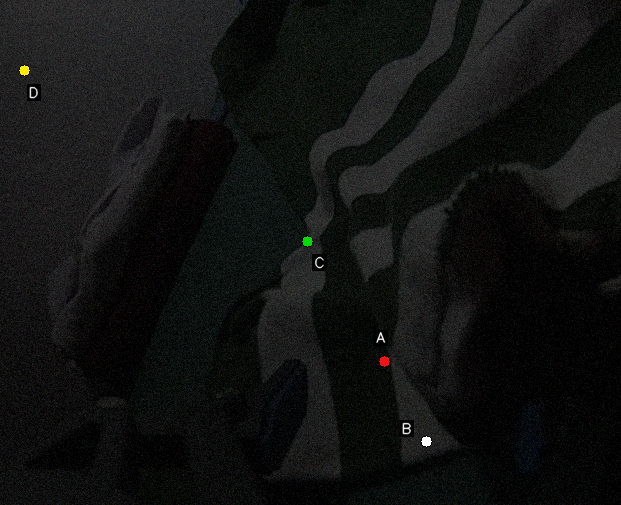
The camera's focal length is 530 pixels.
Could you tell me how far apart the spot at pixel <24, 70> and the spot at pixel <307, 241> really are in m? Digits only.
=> 0.523
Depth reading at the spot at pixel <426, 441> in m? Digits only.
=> 0.174
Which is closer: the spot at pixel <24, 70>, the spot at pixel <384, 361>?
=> spot at pixel <384, 361>
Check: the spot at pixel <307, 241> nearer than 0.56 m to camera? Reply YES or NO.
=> YES
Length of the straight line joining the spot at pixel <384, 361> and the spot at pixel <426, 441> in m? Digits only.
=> 0.040
